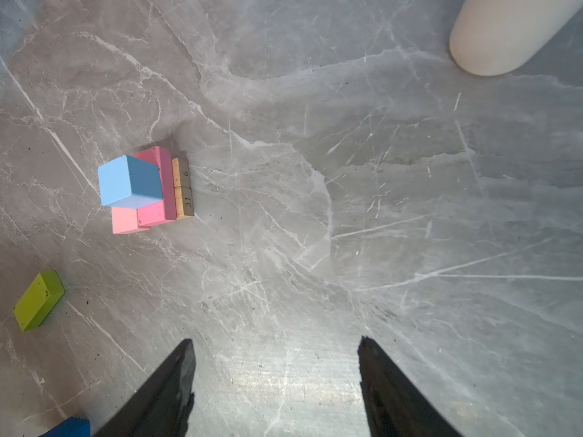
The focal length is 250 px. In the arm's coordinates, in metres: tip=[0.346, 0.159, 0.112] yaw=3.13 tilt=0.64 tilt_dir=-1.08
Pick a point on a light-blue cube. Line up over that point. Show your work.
Light-blue cube: at (116, 184)
Going straight down, the gripper lands at: (318, 293)
Error right in the picture ≈ -0.135 m
Error up in the picture ≈ 0.076 m
Picture right, in the arm's axes = (cos(yaw), sin(yaw)) = (cos(3.13), sin(3.13)) = (-1.000, 0.012)
Picture up, in the arm's axes = (-sin(yaw), cos(yaw)) = (-0.012, -1.000)
Move = error right × picture right + error up × picture up = -0.135 × (-1.000, 0.012) + 0.076 × (-0.012, -1.000) = (0.134, -0.078) m
New position = tip + move = (0.346, 0.159) + (0.134, -0.078) = (0.480, 0.081) m
Distance to move = √(0.134² + (-0.078)²) = 0.155 m
Already lined up (within 0.02 m)? 0.155 ≥ 0.02, so no
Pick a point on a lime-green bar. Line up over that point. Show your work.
Lime-green bar: at (38, 301)
Going straight down, the gripper lands at: (318, 293)
Error right in the picture ≈ -0.300 m
Error up in the picture ≈ -0.025 m
Picture right, in the arm's axes = (cos(yaw), sin(yaw)) = (cos(3.13), sin(3.13)) = (-1.000, 0.012)
Picture up, in the arm's axes = (-sin(yaw), cos(yaw)) = (-0.012, -1.000)
Move = error right × picture right + error up × picture up = -0.300 × (-1.000, 0.012) + (-0.025) × (-0.012, -1.000) = (0.300, 0.021) m
New position = tip + move = (0.346, 0.159) + (0.300, 0.021) = (0.646, 0.180) m
Distance to move = √(0.300² + 0.021²) = 0.301 m
Already lined up (within 0.02 m)? 0.301 ≥ 0.02, so no
